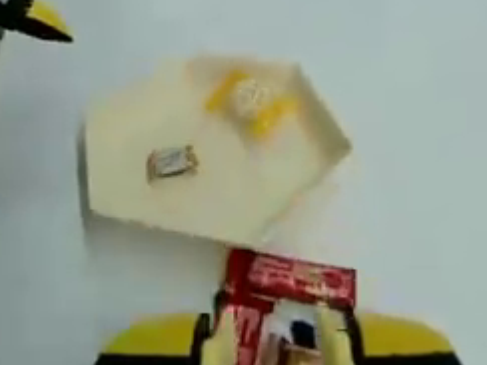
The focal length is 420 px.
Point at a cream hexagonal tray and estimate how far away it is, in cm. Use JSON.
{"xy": [246, 182], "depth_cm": 32.3}
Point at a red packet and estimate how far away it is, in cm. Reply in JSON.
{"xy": [264, 276], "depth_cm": 25.7}
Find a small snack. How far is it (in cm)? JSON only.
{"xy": [166, 162], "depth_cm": 32.1}
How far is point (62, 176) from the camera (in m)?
0.315
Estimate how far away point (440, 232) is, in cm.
30.7
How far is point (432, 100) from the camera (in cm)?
42.9
